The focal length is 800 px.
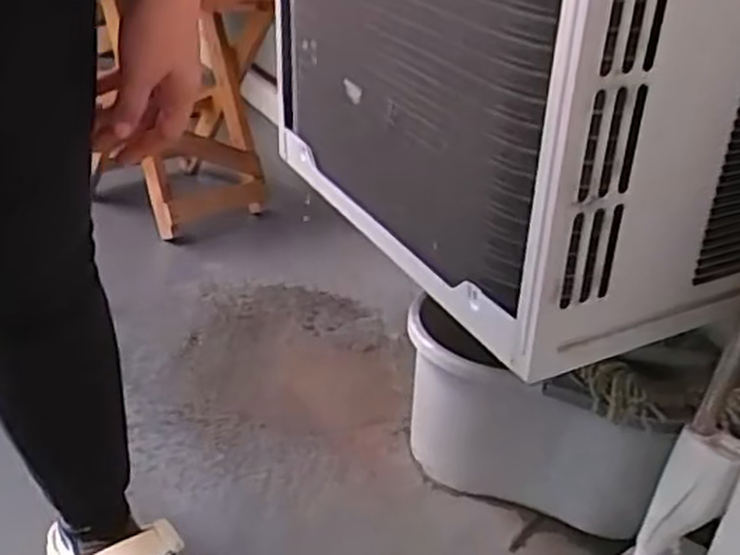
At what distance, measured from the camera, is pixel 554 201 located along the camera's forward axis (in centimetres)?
59.8

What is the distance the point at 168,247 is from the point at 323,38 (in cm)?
71.5

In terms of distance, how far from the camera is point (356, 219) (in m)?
0.963

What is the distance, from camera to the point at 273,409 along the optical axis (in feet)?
3.785

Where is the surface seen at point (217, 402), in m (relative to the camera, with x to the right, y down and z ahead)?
(-0.218, 0.180, 1.164)

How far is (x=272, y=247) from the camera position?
168.5 centimetres

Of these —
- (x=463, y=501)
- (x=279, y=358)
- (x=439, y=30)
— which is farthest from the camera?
(x=279, y=358)

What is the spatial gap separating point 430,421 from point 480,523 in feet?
0.456

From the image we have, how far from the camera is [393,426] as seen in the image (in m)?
1.183

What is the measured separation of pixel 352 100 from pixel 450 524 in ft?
1.721

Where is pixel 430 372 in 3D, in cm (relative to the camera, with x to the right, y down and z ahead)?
(7.6, 11.7, 99.9)

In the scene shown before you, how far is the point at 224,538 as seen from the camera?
0.919 meters

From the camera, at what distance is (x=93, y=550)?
0.793m

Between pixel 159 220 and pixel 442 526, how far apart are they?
2.783 feet

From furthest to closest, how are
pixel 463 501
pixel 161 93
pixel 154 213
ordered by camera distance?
pixel 154 213, pixel 463 501, pixel 161 93

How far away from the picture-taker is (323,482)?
1.024 meters

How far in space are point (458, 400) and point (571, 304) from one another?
35.2 centimetres

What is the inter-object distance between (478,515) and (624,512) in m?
0.180

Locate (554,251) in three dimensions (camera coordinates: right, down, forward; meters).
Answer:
(0.146, -0.021, 0.629)

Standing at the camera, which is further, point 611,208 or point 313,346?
point 313,346

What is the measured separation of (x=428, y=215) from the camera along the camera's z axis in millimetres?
806

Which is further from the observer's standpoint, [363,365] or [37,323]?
[363,365]

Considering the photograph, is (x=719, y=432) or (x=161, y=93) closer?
(x=161, y=93)
